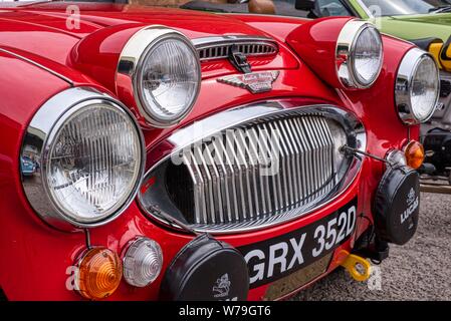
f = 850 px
(1) What's the actual width across the orange turn signal lens at <98, 273>?
Solution: Roughly 0.07 m
(2) Estimate the distance between the camera and the orange turn signal lens at <98, 273>.
Solution: Roughly 1.42 m
(3) How wide is the round headlight lens at <92, 163> from the gripper's point of view?
Solution: Roughly 0.15 m
(4) Find the depth of the austin healey badge.
Solution: Roughly 1.76 m
(5) How far is the round headlight lens at <92, 163> from where the picture was taken?
Solution: Roughly 1.41 m
